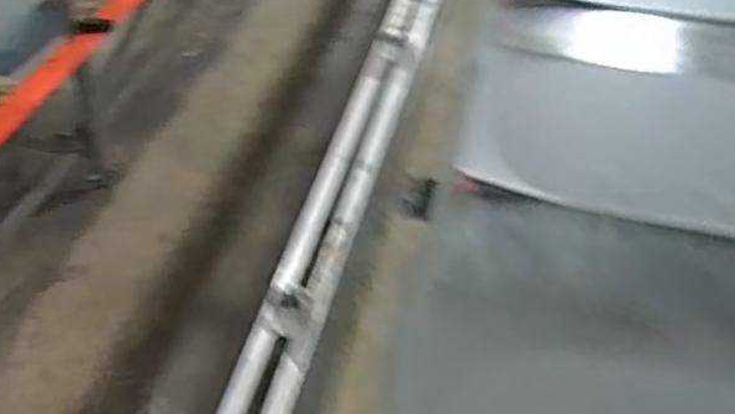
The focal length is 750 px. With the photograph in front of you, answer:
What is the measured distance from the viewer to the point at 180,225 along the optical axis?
2.103 metres

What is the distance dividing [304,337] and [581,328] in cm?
26.4

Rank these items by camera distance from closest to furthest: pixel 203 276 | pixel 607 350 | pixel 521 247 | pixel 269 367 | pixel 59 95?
pixel 269 367 < pixel 607 350 < pixel 521 247 < pixel 203 276 < pixel 59 95

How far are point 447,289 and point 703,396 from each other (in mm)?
225

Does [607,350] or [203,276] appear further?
[203,276]

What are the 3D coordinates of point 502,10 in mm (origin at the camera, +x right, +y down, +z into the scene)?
(218, -332, 1293)

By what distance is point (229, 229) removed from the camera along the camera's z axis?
204.8cm

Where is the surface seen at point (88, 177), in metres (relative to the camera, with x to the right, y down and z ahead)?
(-0.835, -0.085, 2.129)

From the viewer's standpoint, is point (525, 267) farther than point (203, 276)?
No

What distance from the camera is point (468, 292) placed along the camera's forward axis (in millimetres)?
786

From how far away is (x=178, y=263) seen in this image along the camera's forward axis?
1.967 meters

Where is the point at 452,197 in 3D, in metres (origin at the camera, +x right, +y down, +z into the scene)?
(0.094, -0.014, 0.915)

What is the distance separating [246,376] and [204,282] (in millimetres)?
1317

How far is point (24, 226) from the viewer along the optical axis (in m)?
1.971

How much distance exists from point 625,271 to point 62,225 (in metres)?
1.676

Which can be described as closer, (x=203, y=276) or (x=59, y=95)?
(x=203, y=276)

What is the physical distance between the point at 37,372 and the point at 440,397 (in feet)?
4.128

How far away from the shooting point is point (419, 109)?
1.095 metres

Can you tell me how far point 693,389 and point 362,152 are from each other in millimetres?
398

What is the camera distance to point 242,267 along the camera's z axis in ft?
6.435

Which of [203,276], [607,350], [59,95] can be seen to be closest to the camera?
[607,350]

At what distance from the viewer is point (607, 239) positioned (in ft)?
2.795

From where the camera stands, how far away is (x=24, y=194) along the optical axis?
2.034 meters
